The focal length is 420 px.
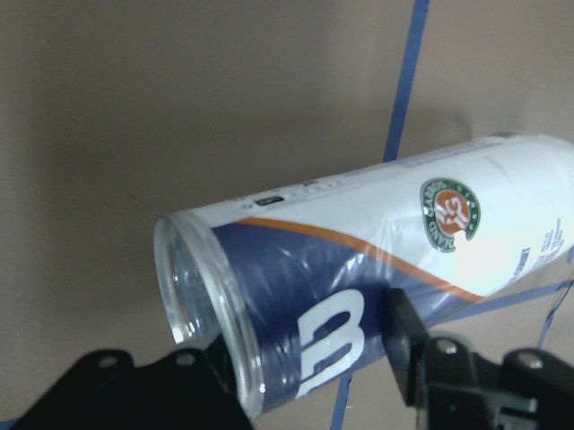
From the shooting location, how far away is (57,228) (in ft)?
0.502

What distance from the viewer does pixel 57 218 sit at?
152 millimetres

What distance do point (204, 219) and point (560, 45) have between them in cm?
26.9

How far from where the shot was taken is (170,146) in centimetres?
16.4

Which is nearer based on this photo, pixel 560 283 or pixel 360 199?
pixel 360 199

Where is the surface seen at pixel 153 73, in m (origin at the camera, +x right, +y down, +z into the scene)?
(-0.051, -0.051, 0.153)

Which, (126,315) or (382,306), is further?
(126,315)

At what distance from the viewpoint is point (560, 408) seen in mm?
88

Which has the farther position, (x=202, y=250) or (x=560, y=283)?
(x=560, y=283)

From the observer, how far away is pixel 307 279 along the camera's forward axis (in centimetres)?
12.6

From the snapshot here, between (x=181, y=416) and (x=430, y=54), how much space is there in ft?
0.661

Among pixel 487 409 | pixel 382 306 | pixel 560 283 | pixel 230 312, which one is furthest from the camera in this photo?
pixel 560 283

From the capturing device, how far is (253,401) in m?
0.084

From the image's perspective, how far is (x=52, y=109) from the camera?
0.460ft

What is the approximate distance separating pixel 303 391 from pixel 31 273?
0.107 metres

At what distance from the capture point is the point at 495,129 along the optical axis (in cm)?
26.3

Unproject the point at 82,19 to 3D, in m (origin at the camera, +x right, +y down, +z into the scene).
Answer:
(-0.069, -0.064, 0.137)

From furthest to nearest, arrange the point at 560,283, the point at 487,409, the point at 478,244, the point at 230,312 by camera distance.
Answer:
the point at 560,283 → the point at 478,244 → the point at 230,312 → the point at 487,409

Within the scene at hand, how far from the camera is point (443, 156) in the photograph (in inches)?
7.13

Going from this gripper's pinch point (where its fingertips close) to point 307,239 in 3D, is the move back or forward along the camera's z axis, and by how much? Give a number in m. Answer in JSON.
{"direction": "back", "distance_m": 0.029}

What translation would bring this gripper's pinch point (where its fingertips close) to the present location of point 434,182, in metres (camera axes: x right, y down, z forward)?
(0.043, -0.051, 0.004)

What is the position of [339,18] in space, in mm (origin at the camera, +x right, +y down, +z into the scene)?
(20, -86, 184)

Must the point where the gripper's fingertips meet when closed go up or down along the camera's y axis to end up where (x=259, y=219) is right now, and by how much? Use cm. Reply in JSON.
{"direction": "up", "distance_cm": 3.7}

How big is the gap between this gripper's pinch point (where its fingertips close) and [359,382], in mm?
139

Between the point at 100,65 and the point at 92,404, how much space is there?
0.359 feet

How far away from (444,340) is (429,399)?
0.031 metres
